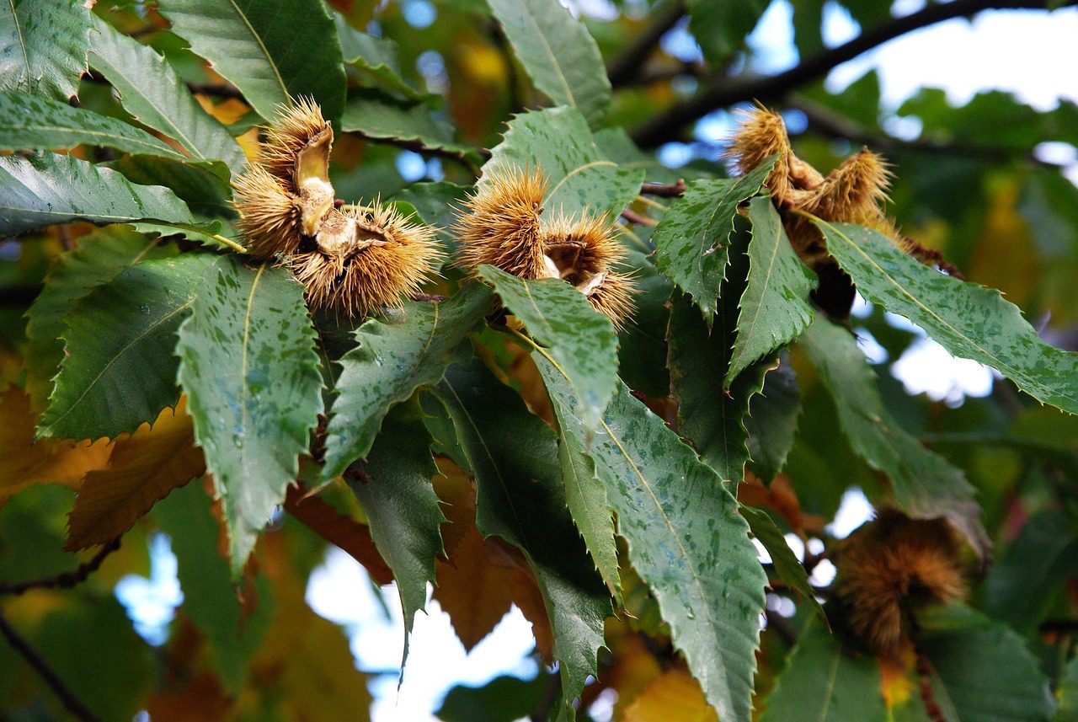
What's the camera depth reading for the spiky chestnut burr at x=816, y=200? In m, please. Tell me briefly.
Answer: Approximately 0.64 meters.
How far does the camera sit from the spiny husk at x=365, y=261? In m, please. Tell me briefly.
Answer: 0.57 meters.
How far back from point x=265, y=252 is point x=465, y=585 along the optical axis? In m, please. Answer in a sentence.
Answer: That's about 0.17 meters.
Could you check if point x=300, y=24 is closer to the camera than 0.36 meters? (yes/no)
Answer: no
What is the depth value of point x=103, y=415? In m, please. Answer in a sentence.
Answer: It's 0.57 meters away.
